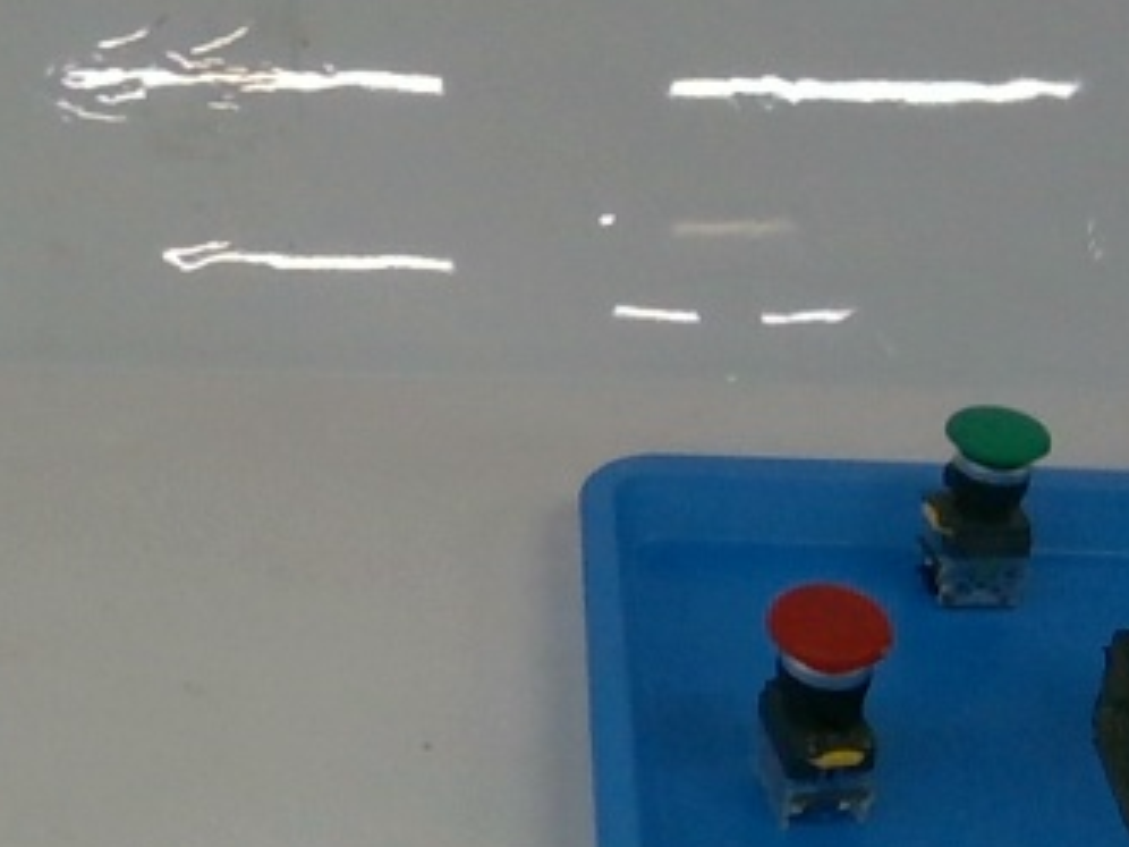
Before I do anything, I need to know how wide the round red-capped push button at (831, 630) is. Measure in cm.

3.6 cm

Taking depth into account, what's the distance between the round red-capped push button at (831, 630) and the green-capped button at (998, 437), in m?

0.146 m

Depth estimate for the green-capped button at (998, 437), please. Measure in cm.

52.2 cm

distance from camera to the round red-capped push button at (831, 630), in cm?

42.5 cm

